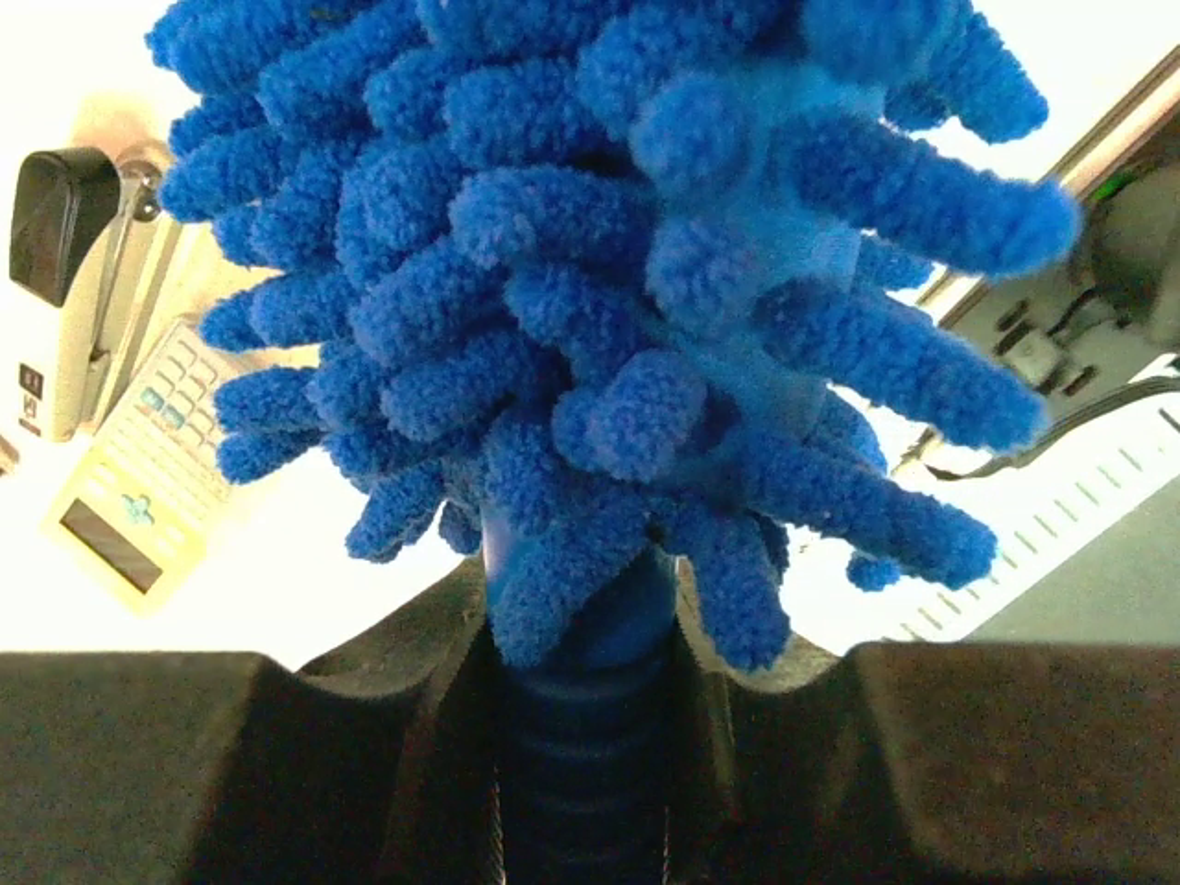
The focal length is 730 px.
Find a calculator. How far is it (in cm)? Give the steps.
Location: (137, 511)
Opposite edges: (103, 423), (224, 504)
Size in pixels = sqrt((224 - 103)**2 + (504 - 423)**2) = 146 px
Actual size ~ 7.4 cm
Distance from the camera = focal length * actual size / size in pixels = 730 * 7.4 / 146 = 37.0 cm
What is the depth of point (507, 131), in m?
0.059
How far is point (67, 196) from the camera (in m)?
0.288
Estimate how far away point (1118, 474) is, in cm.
31.4
